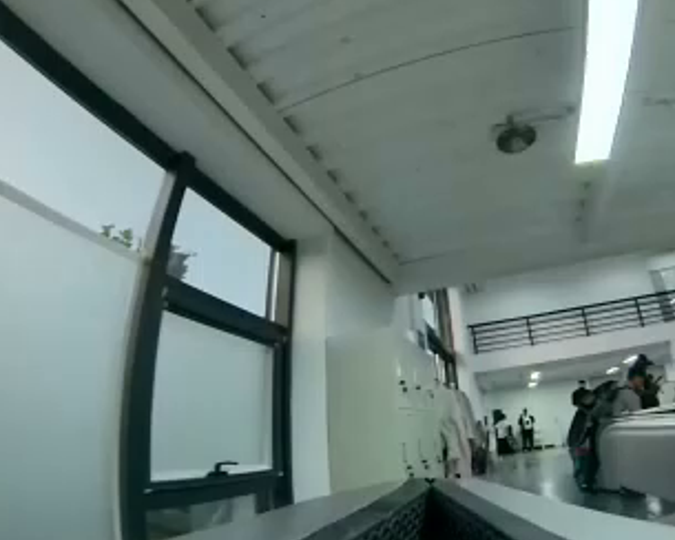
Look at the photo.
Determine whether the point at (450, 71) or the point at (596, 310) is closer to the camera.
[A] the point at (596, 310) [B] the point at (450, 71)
B
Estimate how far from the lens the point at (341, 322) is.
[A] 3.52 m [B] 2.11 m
B
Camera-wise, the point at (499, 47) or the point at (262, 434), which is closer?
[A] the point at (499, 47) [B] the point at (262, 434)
A
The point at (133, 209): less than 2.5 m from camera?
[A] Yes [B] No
A
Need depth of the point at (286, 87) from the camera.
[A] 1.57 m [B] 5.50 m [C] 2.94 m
A
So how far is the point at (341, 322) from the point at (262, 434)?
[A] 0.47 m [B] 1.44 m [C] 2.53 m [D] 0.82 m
D
